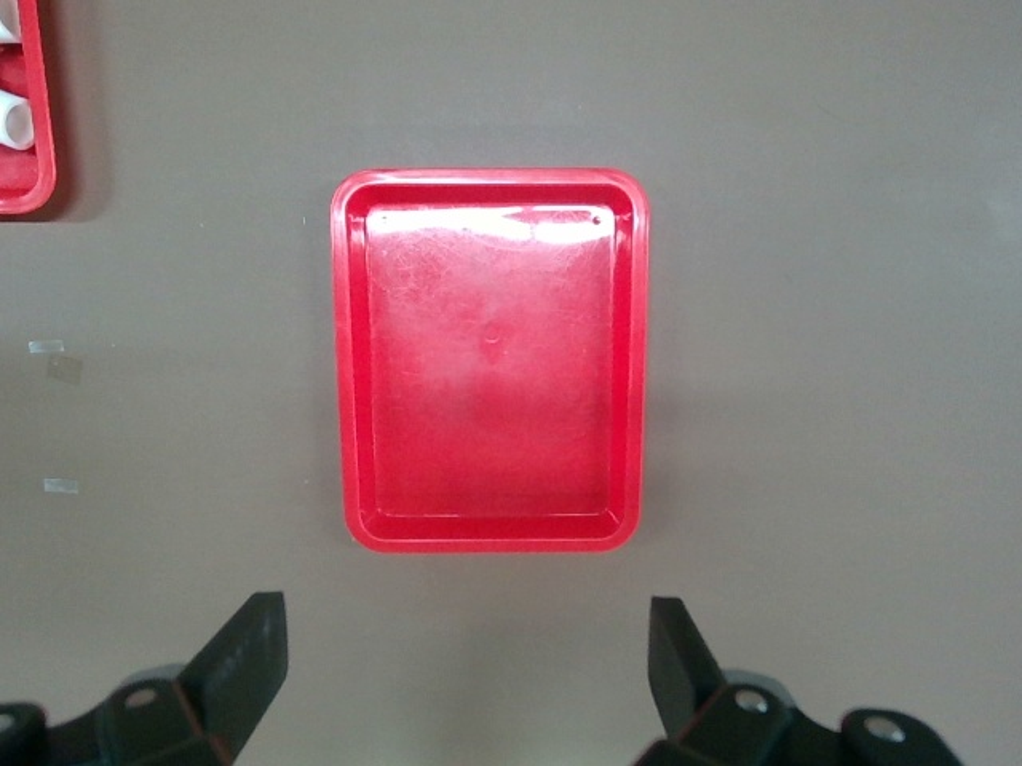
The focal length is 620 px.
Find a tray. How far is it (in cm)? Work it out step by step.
Location: (491, 286)
Edges: (490, 169), (490, 551)
Span in the image = 551 − 169 = 382 px
Actual span ≈ 33.4 cm
Distance = focal length × actual span ÷ span in the image = 620 × 33.4 ÷ 382 = 54.2 cm
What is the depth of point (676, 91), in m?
0.529
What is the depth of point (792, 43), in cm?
52.4
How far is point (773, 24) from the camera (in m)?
0.521
